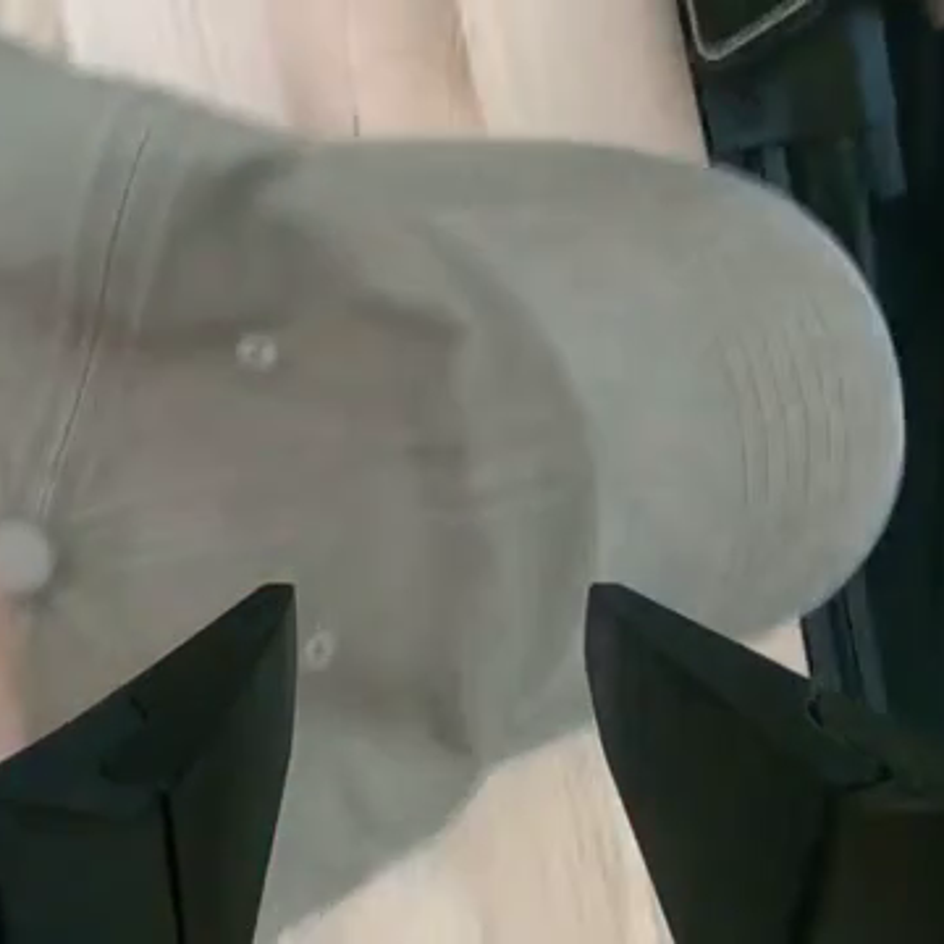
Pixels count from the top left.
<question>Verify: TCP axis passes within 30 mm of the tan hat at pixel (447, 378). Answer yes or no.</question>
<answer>Yes</answer>
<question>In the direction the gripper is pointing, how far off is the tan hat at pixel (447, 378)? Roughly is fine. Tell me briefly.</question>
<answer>That'd be 66 mm.</answer>
